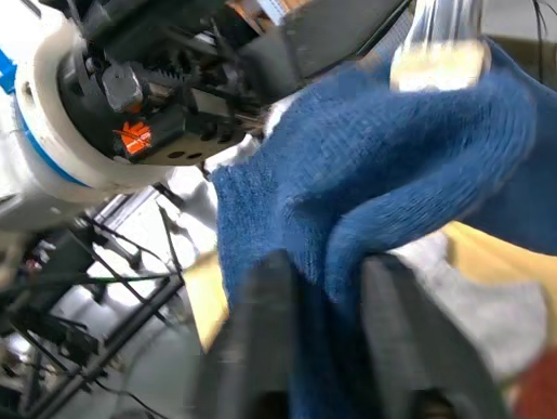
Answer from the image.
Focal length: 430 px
### Say the depth of the spot at (121, 33). Use meters. Return JSON.
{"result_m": 0.123}

### Out of the spot at (92, 37) and the spot at (304, 135), which one is the farther away? Return JSON.
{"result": "spot at (92, 37)"}

### Using depth, how far is the spot at (304, 135) from the spot at (236, 278)? Use meters. Return JSON.
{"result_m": 0.039}

### Is the spot at (330, 416) farther from the camera than the spot at (14, 228)? Return JSON.
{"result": false}

### Please report the distance between the lens and the spot at (260, 93). Use meters. Return JSON.
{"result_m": 0.166}

### depth from camera for the spot at (236, 278)
Use meters. Return JSON.
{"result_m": 0.108}

